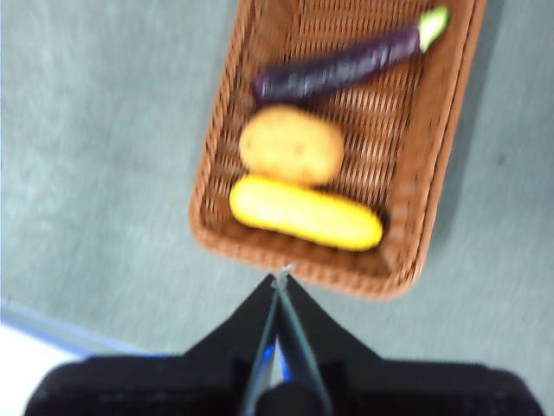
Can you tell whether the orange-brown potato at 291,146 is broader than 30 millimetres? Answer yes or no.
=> Yes.
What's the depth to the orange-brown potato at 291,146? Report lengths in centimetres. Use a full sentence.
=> Measured from the camera, the orange-brown potato at 291,146 is 31.0 centimetres away.
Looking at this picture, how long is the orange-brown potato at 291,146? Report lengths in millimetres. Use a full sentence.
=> Judging from the image, the orange-brown potato at 291,146 is about 87 millimetres long.
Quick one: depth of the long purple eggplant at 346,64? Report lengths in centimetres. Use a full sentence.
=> The range from the camera to the long purple eggplant at 346,64 is 33.1 centimetres.
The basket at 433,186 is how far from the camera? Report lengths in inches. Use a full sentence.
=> Along the camera's viewing axis, the basket at 433,186 is 11.4 inches out.
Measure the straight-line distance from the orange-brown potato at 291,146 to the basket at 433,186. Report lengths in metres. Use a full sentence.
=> distance from the orange-brown potato at 291,146 to the basket at 433,186 is roughly 0.112 metres
